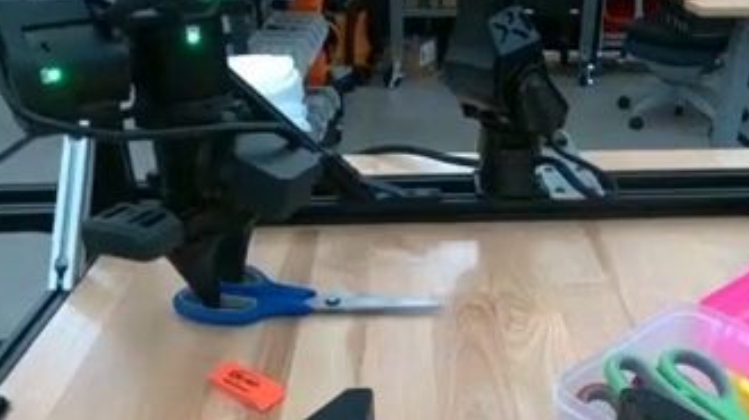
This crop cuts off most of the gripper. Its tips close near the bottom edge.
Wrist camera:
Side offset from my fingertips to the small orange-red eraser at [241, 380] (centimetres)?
12.4 centimetres to the left.

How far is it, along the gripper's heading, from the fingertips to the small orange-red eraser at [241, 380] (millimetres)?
About 311 millimetres.

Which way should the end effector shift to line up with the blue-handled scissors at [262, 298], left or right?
Should be left.

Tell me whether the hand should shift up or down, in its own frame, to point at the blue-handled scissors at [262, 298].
It's down.

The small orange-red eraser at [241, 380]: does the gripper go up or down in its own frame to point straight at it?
It's down in the gripper's frame.

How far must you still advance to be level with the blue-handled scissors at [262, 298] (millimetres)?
Approx. 401 millimetres.

